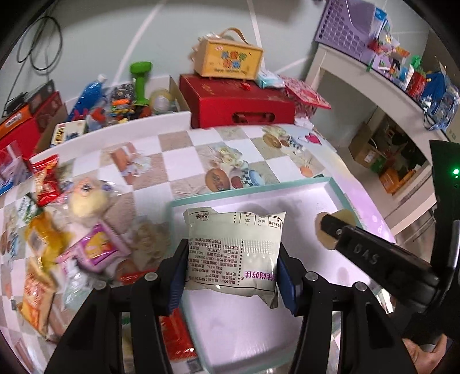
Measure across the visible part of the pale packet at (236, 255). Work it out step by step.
True size ≈ 5.2 cm
Opposite edges: (188, 253), (277, 258)
Apparent size = √((277 − 188)² + (258 − 253)²) = 89 px
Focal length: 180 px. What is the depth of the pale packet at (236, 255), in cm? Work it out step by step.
Depth = focal length × true size / apparent size = 180 × 5.2 / 89 = 10.5 cm
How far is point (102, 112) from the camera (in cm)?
36.3
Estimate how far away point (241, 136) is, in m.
0.368
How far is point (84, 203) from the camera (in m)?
0.170
